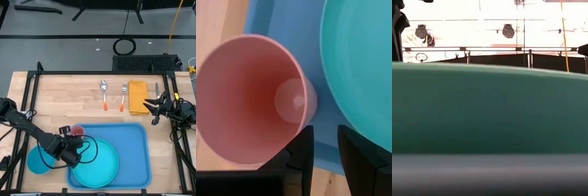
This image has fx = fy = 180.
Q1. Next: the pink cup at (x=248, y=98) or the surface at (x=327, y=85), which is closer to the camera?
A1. The pink cup at (x=248, y=98).

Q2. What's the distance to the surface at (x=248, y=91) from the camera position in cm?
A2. 17cm.

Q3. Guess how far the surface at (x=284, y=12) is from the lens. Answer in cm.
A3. 22cm.

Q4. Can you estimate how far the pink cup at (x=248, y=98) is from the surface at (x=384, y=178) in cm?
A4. 14cm.

